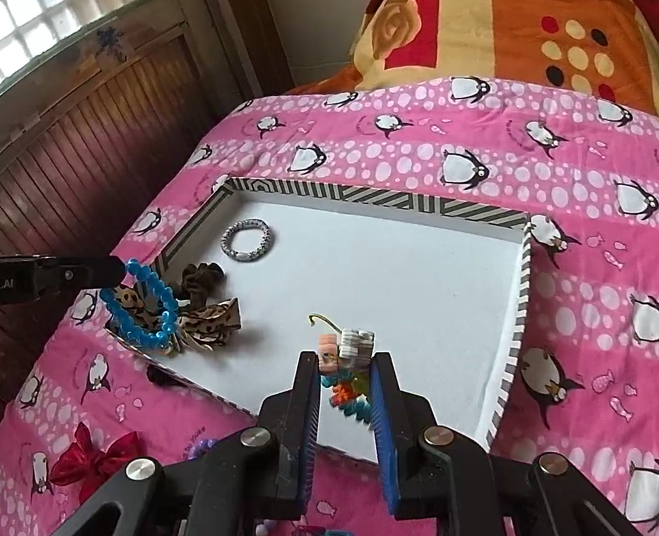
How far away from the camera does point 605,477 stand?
16.6cm

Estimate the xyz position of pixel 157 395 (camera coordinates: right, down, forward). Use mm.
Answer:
(-153, 113, 295)

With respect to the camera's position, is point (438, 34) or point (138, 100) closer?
point (438, 34)

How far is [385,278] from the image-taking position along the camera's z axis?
31.8 cm

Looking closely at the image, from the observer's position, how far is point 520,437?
206mm

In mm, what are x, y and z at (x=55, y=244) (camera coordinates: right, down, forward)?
(-435, -37, 479)

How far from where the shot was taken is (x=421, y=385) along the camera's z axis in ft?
0.815

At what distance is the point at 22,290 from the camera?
4.85 inches

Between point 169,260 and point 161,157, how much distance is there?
0.383 m

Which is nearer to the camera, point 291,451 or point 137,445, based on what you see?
point 291,451

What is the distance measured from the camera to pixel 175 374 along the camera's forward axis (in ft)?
0.827

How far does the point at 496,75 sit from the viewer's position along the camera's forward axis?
420 mm

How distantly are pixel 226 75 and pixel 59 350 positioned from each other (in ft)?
2.120

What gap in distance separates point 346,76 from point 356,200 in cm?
38.4

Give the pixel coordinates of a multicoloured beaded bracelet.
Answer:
(349, 373)

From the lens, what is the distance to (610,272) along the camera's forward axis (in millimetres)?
261

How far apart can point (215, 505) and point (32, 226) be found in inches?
22.94
